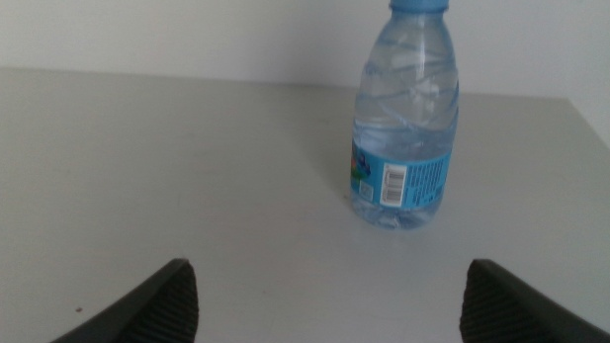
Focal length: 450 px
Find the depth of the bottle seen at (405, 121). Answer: 273 mm
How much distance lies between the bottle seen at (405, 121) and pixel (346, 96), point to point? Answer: 251 mm
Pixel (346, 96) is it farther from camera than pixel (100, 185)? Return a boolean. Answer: true
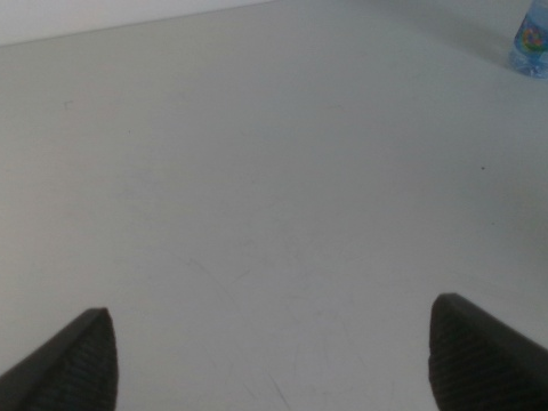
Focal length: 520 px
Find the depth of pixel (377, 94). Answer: 573 mm
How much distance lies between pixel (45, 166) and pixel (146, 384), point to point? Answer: 235 mm
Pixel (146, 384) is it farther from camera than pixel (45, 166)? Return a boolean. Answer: false
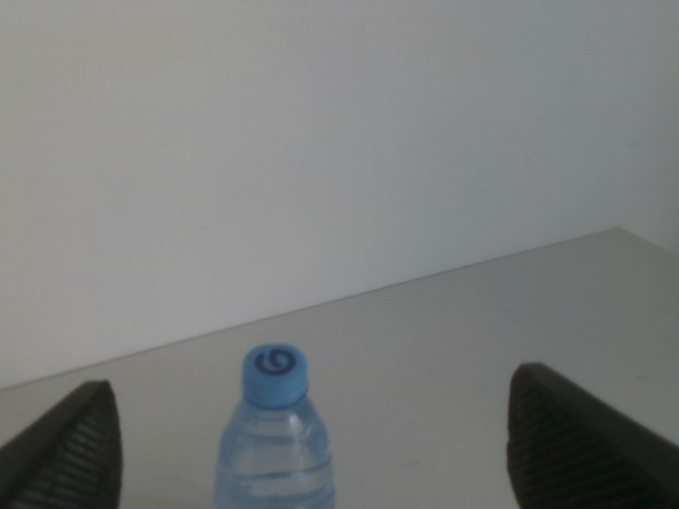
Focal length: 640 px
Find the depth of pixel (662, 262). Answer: 745 mm
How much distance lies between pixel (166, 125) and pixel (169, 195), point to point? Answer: 60 mm
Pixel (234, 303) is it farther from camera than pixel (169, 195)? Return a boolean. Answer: true
